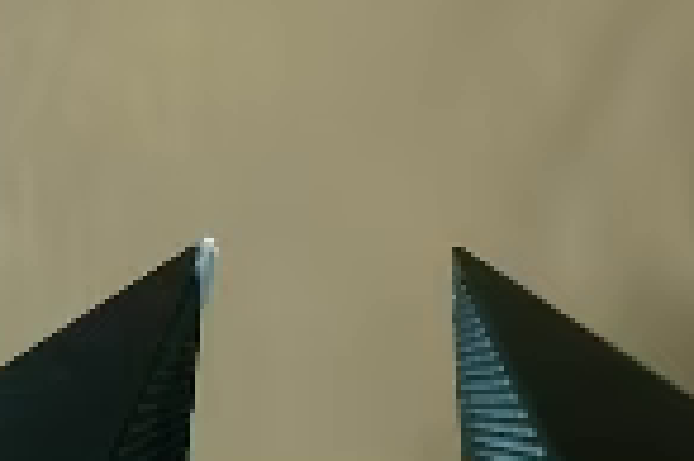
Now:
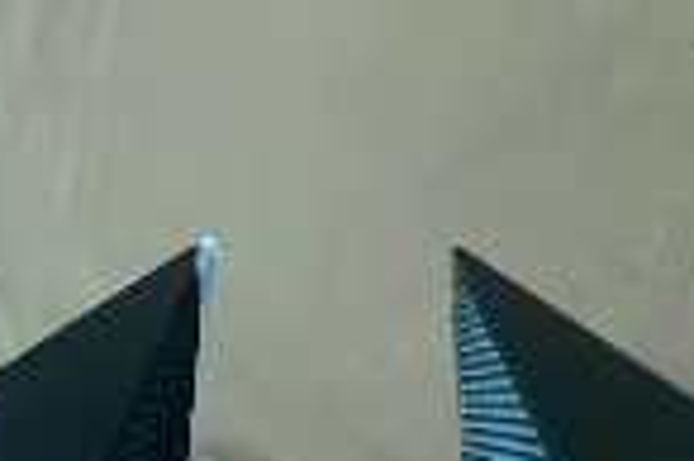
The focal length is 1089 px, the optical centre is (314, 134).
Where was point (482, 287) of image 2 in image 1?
on the gripper
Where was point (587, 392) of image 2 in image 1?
on the gripper
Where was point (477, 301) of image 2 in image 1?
on the gripper
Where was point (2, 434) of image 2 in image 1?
on the gripper
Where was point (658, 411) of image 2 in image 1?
on the gripper
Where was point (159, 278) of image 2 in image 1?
on the gripper
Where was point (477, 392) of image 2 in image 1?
on the gripper
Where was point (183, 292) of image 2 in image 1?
on the gripper
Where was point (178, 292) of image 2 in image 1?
on the gripper
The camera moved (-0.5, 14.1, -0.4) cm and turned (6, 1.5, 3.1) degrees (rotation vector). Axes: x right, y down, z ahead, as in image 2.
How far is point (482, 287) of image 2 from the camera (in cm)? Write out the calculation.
Same point in image 1: it moves with the camera, so can't triangulate
Estimated depth ≈ 14.9 cm
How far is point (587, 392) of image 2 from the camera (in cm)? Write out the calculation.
Same point in image 1: it moves with the camera, so can't triangulate
Estimated depth ≈ 11.7 cm
